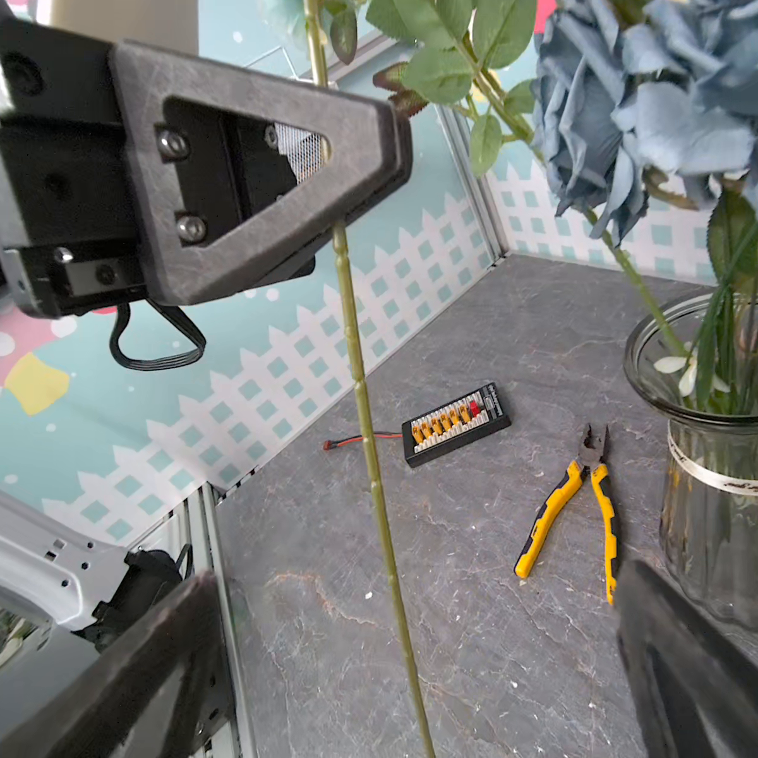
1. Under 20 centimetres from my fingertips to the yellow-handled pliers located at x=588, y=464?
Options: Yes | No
No
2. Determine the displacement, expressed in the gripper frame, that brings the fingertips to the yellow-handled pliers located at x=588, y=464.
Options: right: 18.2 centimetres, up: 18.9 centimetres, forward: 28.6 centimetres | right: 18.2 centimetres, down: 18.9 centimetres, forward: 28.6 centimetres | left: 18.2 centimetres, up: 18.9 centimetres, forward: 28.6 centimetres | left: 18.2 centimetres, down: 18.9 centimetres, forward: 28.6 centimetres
right: 18.2 centimetres, down: 18.9 centimetres, forward: 28.6 centimetres
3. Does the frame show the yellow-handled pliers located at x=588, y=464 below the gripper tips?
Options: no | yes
no
